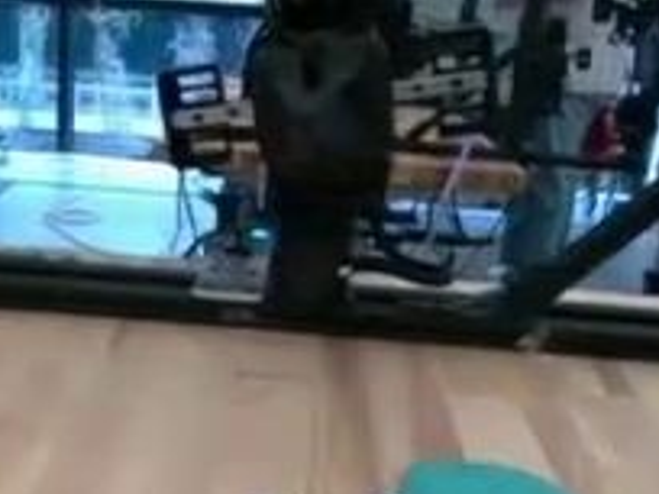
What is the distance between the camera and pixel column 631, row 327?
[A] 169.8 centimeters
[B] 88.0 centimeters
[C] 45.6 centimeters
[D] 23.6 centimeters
B
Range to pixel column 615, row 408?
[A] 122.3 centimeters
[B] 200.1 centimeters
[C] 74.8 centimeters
C
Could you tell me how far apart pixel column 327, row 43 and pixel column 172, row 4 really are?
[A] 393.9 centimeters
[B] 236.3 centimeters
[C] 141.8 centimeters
A
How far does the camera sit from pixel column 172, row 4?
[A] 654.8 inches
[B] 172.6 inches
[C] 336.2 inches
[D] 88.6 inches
B
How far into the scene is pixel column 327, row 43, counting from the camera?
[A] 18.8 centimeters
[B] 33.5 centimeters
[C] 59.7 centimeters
C
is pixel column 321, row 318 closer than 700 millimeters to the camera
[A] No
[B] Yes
A
